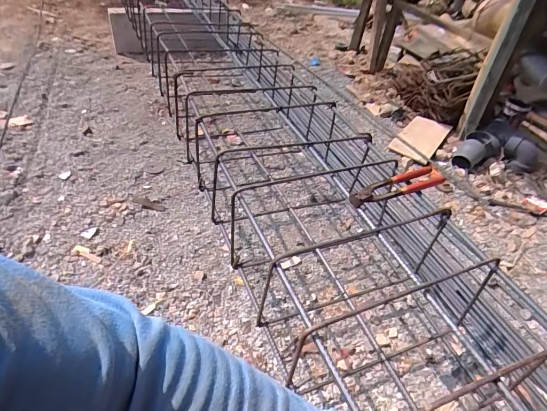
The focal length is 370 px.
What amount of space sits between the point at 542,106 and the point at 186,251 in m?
2.280

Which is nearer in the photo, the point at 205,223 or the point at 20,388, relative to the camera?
the point at 20,388

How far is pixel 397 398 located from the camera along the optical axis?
0.773 metres

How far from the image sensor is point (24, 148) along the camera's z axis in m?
1.239

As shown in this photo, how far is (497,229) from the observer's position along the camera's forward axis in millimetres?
1248

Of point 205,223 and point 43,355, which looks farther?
point 205,223

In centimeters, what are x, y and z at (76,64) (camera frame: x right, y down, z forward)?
(-91.2, -65.0, 171.1)

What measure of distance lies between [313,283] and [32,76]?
1492 millimetres

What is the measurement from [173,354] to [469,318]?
0.912 m

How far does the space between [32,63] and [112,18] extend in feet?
1.407

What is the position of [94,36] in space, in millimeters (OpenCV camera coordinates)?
(-956, -899, 1976)

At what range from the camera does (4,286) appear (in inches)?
8.08

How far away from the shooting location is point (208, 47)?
5.244 ft

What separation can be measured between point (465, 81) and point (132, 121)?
1.408m

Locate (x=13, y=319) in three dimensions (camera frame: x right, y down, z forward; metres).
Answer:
(-0.137, 0.060, 0.195)

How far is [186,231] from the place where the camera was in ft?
3.508

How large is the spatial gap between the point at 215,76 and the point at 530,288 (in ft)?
4.956

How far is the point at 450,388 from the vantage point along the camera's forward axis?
82.3 cm

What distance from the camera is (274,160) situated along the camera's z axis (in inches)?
53.10

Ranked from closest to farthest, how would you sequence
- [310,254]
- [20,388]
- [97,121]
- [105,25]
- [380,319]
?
[20,388] < [380,319] < [310,254] < [97,121] < [105,25]

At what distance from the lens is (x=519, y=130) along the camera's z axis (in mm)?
1767

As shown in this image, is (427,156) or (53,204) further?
(427,156)

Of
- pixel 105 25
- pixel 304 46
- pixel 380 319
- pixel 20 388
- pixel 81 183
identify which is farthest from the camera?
pixel 304 46
